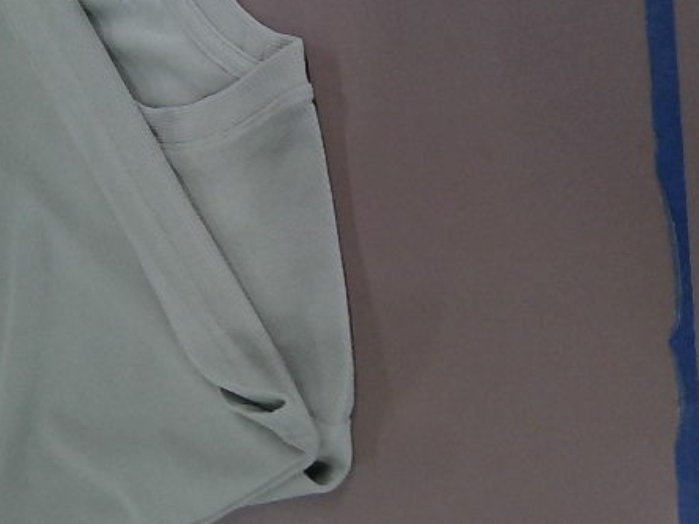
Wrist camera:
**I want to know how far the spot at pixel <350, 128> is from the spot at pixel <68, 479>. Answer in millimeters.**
251 millimetres

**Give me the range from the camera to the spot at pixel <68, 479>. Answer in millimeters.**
401 millimetres

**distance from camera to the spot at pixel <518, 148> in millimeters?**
294 millimetres

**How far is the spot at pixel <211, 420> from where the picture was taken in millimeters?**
361 millimetres

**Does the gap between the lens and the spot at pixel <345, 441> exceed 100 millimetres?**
yes

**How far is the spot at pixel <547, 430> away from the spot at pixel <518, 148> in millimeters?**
116 millimetres

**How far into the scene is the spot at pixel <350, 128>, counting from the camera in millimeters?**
319 millimetres

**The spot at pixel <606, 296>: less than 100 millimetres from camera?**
no

